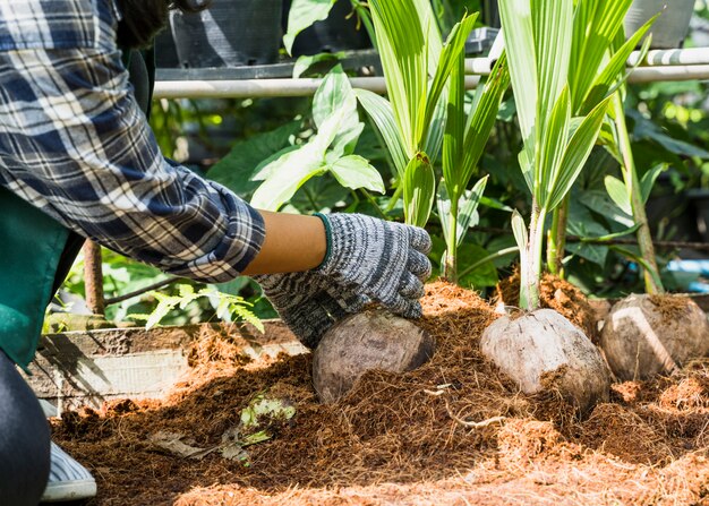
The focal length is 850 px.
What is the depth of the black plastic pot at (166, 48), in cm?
253.3
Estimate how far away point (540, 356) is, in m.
1.395
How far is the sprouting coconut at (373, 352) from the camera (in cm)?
144.5
